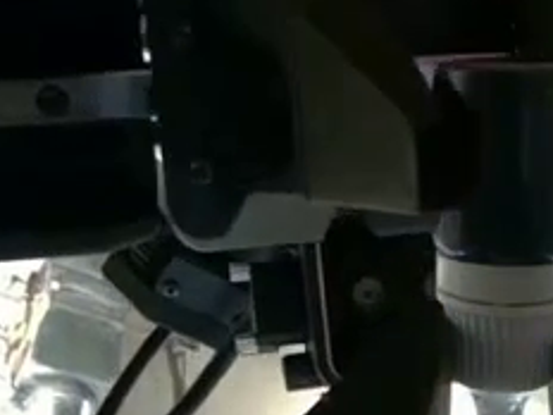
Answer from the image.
<question>Report the depth value at the spot at (160, 277).
a: 15.0 cm
b: 25.5 cm
c: 8.8 cm
d: 5.2 cm</question>
<answer>b</answer>
<question>Could you estimate how far the spot at (523, 370) is from the camera?
a: 9.0 cm
b: 5.3 cm</question>
<answer>a</answer>
<question>In terms of distance from the camera, does the spot at (404, 378) exceed the spot at (129, 139)?
a: No
b: Yes</question>
<answer>a</answer>
<question>Can you tell if the spot at (399, 141) is more than 6 cm away from the camera?
a: Yes
b: No</question>
<answer>a</answer>
